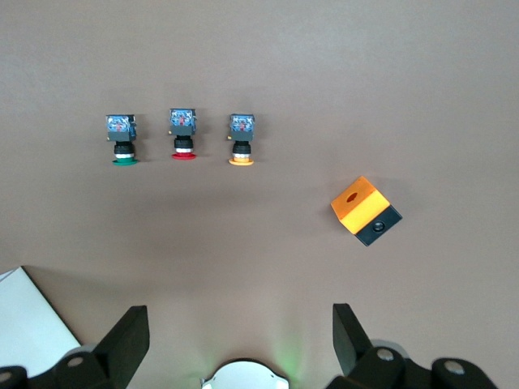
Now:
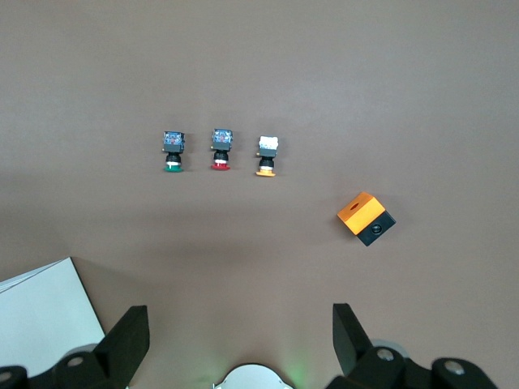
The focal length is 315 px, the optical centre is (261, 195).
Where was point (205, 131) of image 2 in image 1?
[160, 110]
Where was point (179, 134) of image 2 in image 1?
[126, 117]
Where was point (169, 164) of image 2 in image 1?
[119, 157]
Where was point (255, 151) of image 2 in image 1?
[227, 134]
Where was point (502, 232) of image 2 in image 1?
out of view
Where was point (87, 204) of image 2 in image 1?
[29, 206]
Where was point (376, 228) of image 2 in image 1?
[378, 226]
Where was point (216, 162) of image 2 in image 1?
[178, 151]
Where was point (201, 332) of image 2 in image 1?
[184, 333]
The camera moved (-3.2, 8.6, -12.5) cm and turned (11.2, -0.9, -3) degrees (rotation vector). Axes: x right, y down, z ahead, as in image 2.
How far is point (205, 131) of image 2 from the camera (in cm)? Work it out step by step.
Match in image 1: (160, 110)
Lens distortion: small
With the camera's turn undone = (160, 110) rotated by (-11.2, 0.9, 3) degrees = (172, 169)
Parallax in y = 169 - 131 = 38 px
Pixels from centre = 169 - 195 = -26 px
Depth = (focal length × move down - pixels from centre × move ahead) / parallax = (315 × 8.6 - (-26) × (-12.5)) / 38 = (2709 - 325) / 38 = 2384 / 38 = 62.7 cm
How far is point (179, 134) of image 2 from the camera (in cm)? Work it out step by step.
Match in image 1: (126, 117)
Lens distortion: small
With the camera's turn undone = (126, 117) rotated by (-11.2, 0.9, 3) degrees = (138, 174)
Parallax in x = 138 - 179 = -41 px
Pixels from centre = 138 - 261 = -123 px
Depth = (focal length × move right - pixels from centre × move ahead) / parallax = (315 × (-3.2) - (-123) × (-12.5)) / (-41) = (-1008 - 1537.5) / (-41) = -2545.5 / (-41) = 62.1 cm
